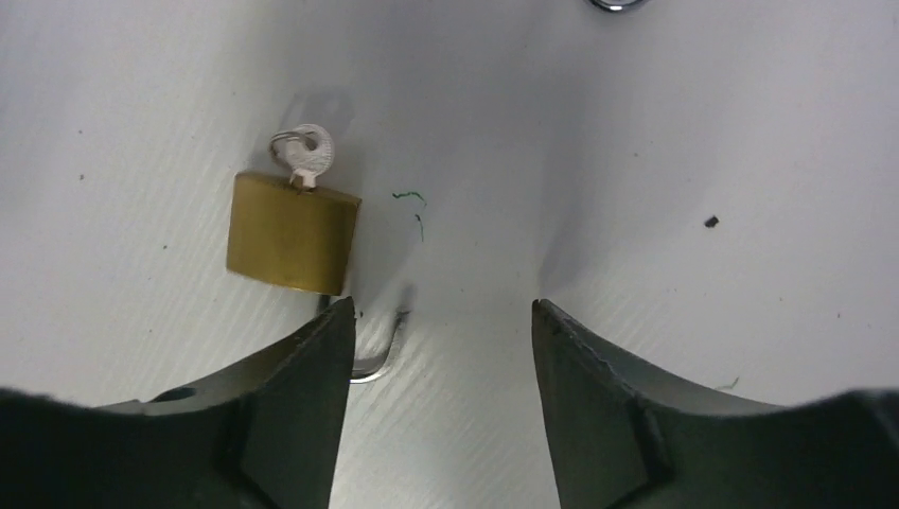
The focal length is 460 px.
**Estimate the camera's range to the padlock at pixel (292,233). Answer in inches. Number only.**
5.3

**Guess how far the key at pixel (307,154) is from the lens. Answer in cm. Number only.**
14.0

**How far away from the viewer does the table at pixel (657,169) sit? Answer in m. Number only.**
0.145

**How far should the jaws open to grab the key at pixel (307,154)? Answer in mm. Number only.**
16

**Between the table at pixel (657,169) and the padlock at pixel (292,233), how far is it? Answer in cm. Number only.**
11.5

